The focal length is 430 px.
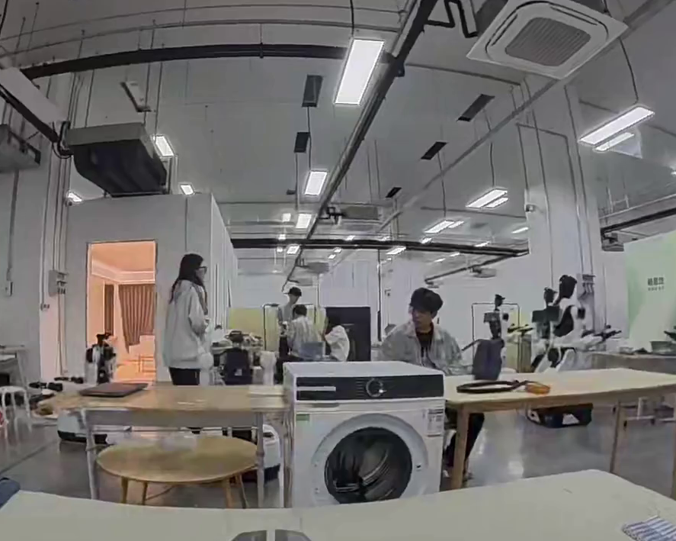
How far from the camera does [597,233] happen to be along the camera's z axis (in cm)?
672.2

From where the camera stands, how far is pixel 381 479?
184.9 centimetres

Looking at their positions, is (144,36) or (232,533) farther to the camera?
(144,36)

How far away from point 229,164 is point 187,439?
8.346 m

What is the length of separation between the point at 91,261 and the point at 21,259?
3.722 feet

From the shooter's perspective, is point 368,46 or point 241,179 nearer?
point 368,46

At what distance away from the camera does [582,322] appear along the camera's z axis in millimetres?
4175

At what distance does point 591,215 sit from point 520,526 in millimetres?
7278

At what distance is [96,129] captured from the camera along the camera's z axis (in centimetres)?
483.9

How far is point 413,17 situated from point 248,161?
648.2cm

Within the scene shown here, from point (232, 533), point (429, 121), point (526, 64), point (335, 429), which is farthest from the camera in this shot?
point (429, 121)

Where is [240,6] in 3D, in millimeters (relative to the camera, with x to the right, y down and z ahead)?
(-1146, -3622, 5173)

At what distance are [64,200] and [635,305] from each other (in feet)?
27.101

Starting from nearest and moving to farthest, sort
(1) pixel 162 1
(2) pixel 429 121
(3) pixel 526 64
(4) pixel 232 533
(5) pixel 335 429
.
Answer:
(4) pixel 232 533 < (5) pixel 335 429 < (3) pixel 526 64 < (1) pixel 162 1 < (2) pixel 429 121

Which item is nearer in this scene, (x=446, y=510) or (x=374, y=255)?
(x=446, y=510)

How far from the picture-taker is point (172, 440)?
6.063ft

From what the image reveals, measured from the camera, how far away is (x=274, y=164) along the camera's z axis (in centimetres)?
967.4

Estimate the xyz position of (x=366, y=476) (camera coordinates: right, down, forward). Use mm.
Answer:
(165, 983, 1941)

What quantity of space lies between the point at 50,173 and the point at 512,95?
796.3 centimetres

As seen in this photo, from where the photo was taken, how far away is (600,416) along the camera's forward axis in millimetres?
4450

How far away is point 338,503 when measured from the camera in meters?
1.505

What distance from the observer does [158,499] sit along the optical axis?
2102 millimetres

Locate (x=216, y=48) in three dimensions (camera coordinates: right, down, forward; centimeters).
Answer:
(-114.3, -233.4, 405.1)
